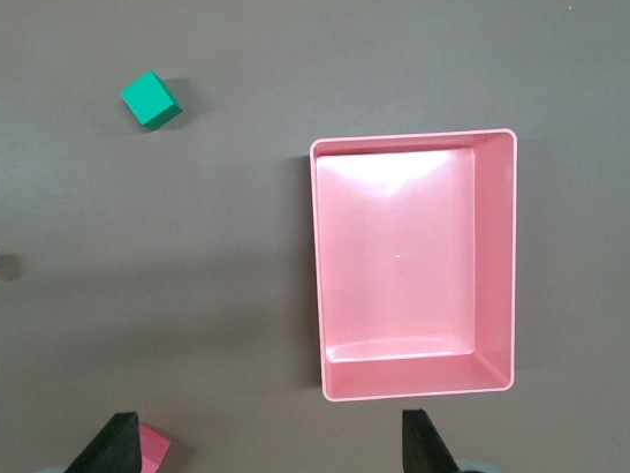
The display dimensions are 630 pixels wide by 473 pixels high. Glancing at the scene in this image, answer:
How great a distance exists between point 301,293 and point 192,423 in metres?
0.26

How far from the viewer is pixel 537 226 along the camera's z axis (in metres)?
0.64

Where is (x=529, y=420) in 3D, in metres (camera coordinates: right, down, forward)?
(0.325, 0.279, 0.671)

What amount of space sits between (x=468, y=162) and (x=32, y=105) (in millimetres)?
593

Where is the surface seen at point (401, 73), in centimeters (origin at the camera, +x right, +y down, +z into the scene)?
(11.4, -21.6, 60.4)

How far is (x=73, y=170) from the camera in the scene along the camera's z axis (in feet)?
1.97

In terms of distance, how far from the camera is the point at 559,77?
0.61 metres

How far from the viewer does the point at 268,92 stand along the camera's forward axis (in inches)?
23.61

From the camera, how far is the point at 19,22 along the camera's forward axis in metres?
0.58

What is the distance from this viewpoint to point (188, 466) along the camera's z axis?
659 millimetres

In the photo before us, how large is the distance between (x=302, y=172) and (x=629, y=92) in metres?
0.45

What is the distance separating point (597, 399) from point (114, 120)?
807mm

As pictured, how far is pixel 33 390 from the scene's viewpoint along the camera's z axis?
635mm

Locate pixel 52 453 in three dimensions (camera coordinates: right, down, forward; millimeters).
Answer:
(-400, 331, 648)

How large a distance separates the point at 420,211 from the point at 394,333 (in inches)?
7.09

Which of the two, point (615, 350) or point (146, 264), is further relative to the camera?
point (615, 350)

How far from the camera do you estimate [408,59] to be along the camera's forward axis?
0.60 meters

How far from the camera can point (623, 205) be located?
2.088 ft

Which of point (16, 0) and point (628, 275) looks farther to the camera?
point (628, 275)

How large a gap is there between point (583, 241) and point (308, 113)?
42.8cm

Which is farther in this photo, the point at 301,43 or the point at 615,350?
the point at 615,350
